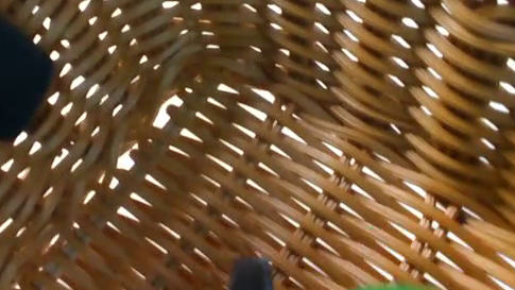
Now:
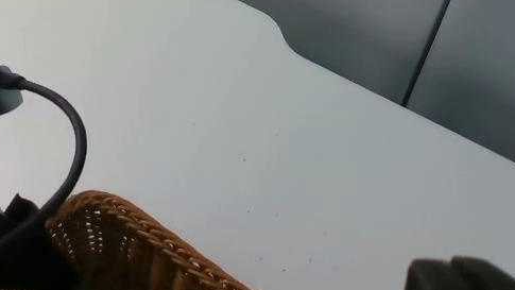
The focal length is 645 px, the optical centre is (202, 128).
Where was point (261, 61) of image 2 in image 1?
out of view
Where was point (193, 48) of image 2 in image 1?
out of view
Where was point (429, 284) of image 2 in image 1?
on the gripper
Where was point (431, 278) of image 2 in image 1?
on the gripper
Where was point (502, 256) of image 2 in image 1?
out of view
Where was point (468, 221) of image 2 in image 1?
out of view
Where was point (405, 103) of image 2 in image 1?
out of view
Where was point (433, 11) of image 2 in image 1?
out of view
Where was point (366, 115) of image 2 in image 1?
out of view
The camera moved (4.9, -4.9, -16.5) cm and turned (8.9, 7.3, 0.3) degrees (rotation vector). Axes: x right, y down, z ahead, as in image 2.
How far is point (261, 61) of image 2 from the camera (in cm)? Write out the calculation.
In image 1: out of view, so can't triangulate
Depth: about 61.7 cm
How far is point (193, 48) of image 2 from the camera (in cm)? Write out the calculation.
In image 1: out of view, so can't triangulate
Depth: about 62.5 cm
